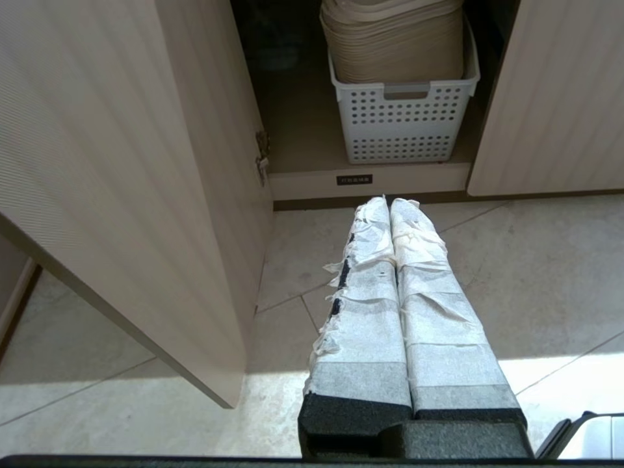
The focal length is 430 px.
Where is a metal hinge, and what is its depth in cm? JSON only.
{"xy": [262, 137], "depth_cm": 78.4}
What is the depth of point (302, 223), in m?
0.911
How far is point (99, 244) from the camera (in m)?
0.339
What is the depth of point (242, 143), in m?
0.669
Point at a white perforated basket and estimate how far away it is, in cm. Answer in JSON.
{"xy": [400, 117], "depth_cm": 78.9}
